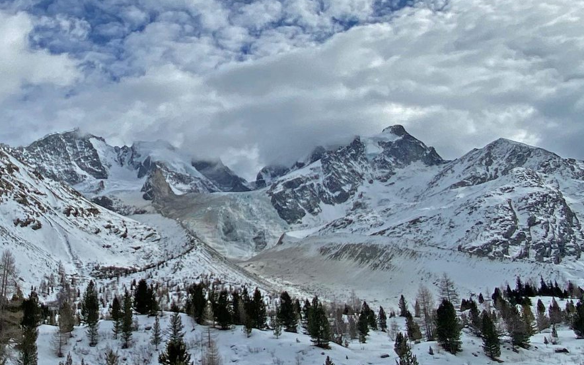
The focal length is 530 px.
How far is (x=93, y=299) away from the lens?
221ft

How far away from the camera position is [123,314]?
67.0 meters

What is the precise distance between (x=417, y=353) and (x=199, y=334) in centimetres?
2753

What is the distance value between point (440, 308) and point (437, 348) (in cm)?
774

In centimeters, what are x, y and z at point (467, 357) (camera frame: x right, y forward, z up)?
(2089, 6344, -2088)

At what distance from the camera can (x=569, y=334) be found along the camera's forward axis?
7809cm

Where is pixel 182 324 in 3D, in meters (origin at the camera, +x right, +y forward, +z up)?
(-14.46, 70.03, -18.87)

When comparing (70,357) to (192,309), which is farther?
(192,309)

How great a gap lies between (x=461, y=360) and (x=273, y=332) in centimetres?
2345

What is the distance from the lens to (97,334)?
65800mm

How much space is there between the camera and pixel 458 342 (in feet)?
212

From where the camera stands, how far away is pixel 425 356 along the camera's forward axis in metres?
63.3

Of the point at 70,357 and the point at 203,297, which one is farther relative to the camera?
the point at 203,297

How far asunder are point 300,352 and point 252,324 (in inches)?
502

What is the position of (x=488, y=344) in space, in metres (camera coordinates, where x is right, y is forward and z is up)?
(23.54, 63.84, -19.41)

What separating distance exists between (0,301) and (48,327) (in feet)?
45.8

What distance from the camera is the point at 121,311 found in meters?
70.1

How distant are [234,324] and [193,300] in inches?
280

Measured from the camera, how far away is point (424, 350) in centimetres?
6674

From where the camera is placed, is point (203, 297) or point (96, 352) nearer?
point (96, 352)

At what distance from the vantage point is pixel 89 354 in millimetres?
61783
